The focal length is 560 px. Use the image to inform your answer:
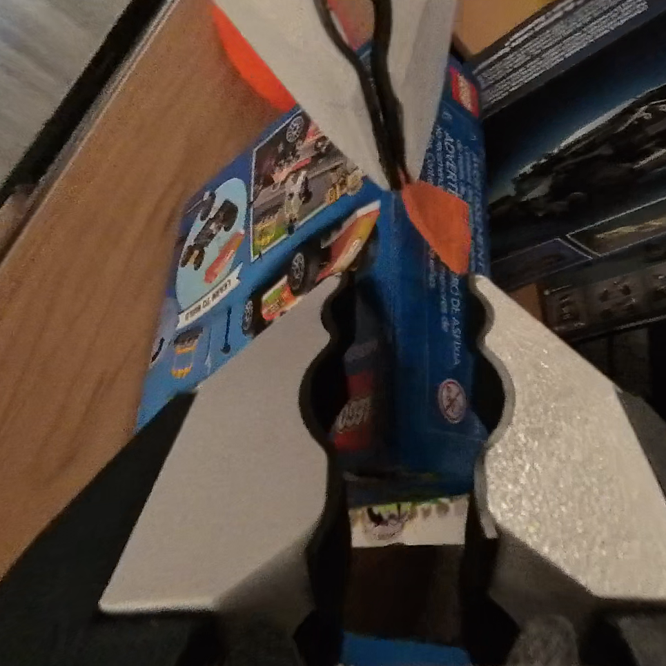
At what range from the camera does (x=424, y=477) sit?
0.432 ft

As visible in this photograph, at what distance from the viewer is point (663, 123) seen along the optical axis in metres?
0.25

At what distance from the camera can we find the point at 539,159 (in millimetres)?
287

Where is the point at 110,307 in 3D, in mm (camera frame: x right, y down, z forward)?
(-93, -11, 259)

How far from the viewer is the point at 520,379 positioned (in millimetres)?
93

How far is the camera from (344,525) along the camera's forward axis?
0.263ft

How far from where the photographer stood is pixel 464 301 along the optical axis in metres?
0.15

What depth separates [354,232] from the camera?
6.34 inches

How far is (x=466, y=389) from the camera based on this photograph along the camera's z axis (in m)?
0.14

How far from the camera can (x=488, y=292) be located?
118mm

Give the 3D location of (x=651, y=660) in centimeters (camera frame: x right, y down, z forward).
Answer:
(3.3, 3.4, 5.3)
